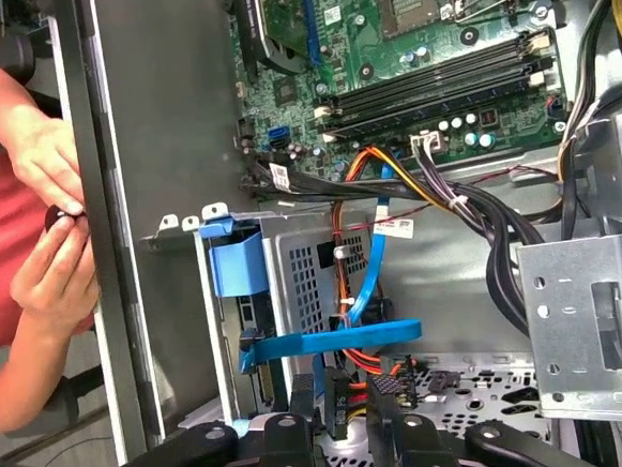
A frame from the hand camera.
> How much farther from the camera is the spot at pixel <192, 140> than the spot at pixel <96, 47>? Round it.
3 inches
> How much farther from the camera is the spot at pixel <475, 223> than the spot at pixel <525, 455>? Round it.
5 inches
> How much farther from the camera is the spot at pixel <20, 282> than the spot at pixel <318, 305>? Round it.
8 inches
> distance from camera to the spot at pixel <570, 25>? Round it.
10 inches
